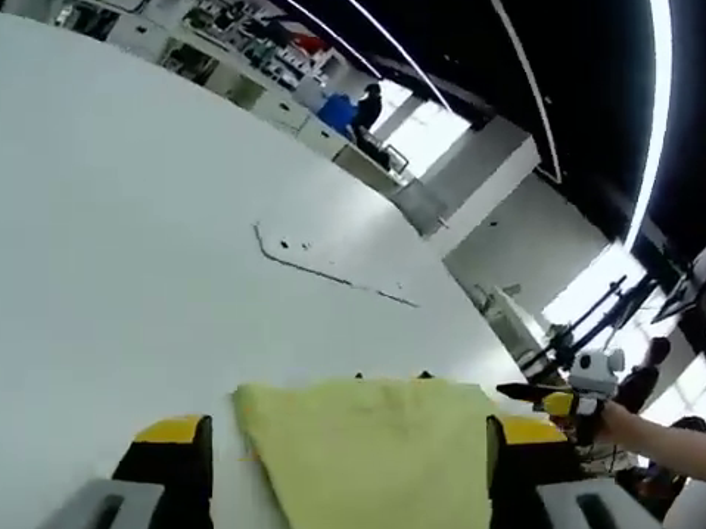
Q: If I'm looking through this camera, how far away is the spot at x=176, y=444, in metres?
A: 0.07
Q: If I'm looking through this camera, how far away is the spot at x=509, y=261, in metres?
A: 4.59
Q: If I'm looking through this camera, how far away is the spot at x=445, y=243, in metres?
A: 4.55
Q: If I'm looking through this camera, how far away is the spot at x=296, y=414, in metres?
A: 0.17
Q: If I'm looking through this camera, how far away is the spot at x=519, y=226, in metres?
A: 4.61
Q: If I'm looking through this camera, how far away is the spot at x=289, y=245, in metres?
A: 0.34
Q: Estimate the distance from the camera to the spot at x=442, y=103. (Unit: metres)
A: 5.43
